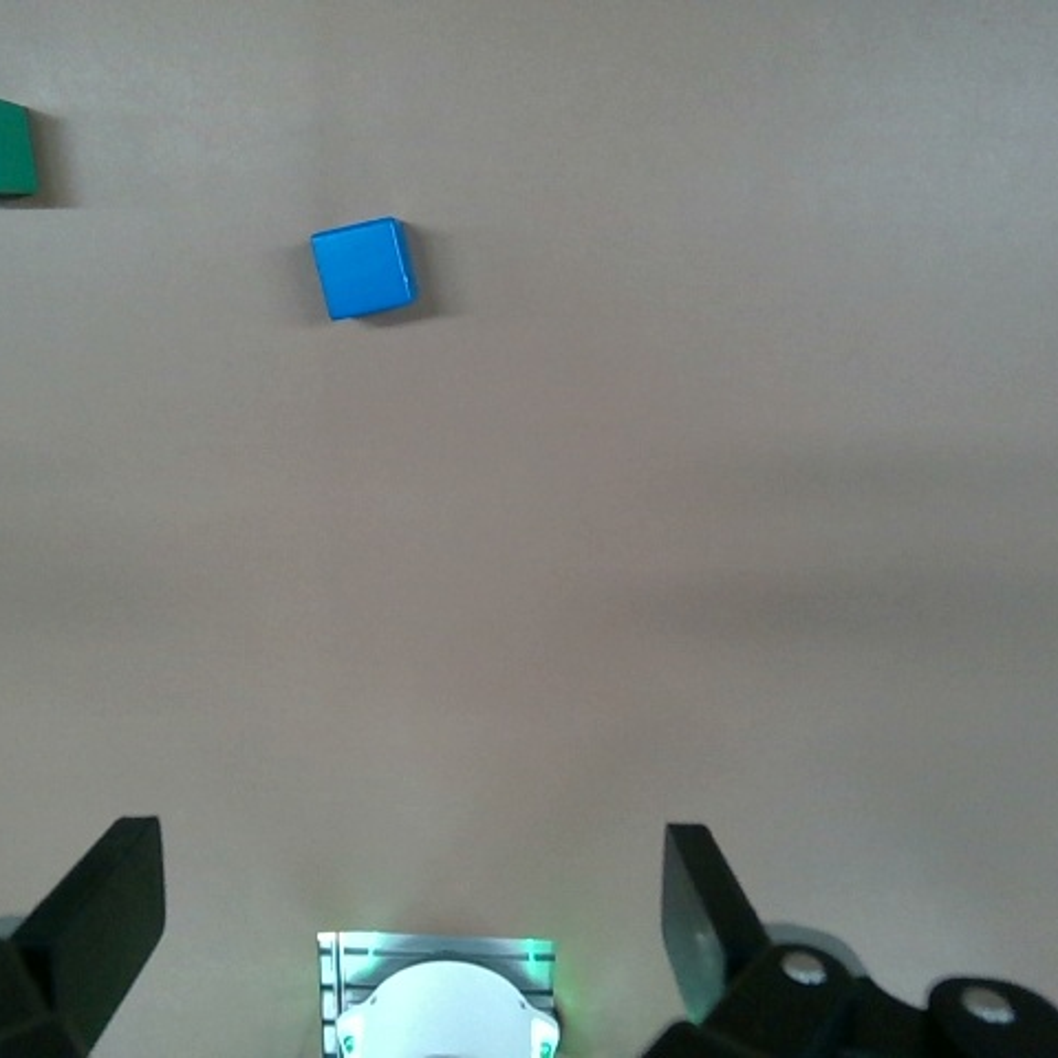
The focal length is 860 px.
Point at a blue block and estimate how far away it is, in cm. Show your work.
Position in the image: (364, 258)
Endpoints: (322, 279), (409, 257)
Span in the image = √((409 - 322)² + (279 - 257)²) = 90 px
Real span ≈ 5.3 cm
Depth = focal length × real span / span in the image = 860 × 5.3 / 90 = 50.6 cm
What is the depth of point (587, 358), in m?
0.550
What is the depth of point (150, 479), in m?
0.582
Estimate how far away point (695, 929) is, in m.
0.127
